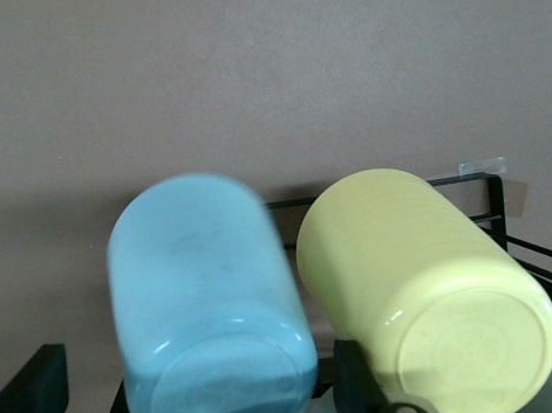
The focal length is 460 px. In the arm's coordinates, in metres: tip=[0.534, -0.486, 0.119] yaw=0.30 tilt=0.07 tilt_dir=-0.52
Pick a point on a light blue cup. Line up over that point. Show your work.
Light blue cup: at (216, 341)
Spot straight below the gripper: (202, 350)
Error right in the image ≈ 0.006 m
Error up in the image ≈ 0.018 m
Image right, in the arm's axes = (cos(yaw), sin(yaw)) = (cos(0.30), sin(0.30)) = (0.955, 0.296)
Image up, in the arm's axes = (-sin(yaw), cos(yaw)) = (-0.296, 0.955)
Move = error right × image right + error up × image up = 0.006 × (0.955, 0.296) + 0.018 × (-0.296, 0.955) = (0.000, 0.019) m
Goal = tip + move = (0.534, -0.486) + (0.000, 0.019) = (0.534, -0.467) m
Distance to move = √(0.000² + 0.019²) = 0.019 m
Lined up before moving (within 0.02 m)? 0.019 < 0.02, so yes
